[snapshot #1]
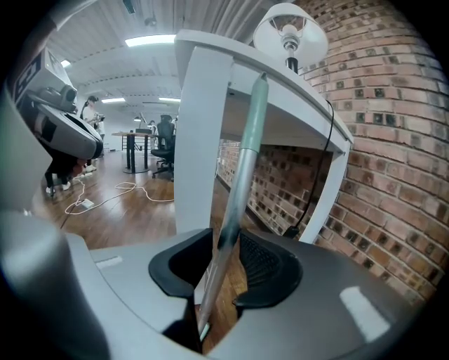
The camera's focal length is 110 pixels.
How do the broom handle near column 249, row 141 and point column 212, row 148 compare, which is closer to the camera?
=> The broom handle near column 249, row 141.
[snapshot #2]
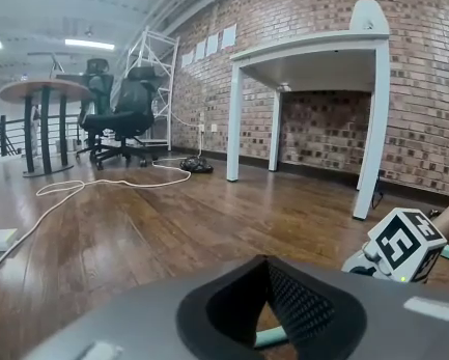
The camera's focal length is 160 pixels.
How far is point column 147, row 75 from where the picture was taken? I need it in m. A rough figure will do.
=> 1.60 meters.
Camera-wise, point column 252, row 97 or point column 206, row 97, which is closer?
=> Point column 252, row 97.
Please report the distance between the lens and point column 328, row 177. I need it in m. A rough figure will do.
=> 1.01 meters.
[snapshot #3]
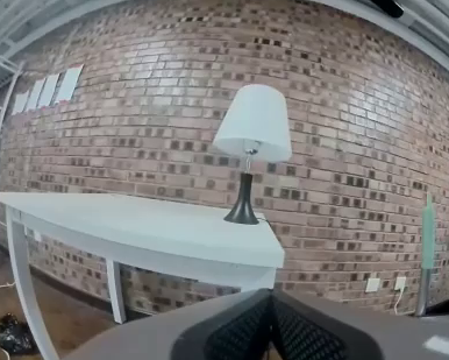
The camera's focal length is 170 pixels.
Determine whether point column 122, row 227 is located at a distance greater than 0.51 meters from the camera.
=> No.
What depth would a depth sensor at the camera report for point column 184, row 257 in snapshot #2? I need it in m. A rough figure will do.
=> 0.36 meters.
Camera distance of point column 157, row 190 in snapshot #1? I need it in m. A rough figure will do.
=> 1.22 meters.
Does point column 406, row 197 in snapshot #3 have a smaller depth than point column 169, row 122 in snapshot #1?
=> Yes.
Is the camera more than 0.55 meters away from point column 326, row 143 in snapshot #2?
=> Yes.
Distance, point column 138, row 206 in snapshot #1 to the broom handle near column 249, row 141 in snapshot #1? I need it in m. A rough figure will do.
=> 1.18 meters.
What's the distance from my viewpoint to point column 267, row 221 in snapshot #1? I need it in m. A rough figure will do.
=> 0.76 meters.
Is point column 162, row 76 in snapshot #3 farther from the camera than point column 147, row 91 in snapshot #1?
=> No.
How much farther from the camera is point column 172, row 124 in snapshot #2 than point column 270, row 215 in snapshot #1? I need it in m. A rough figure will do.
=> 1.83 meters.
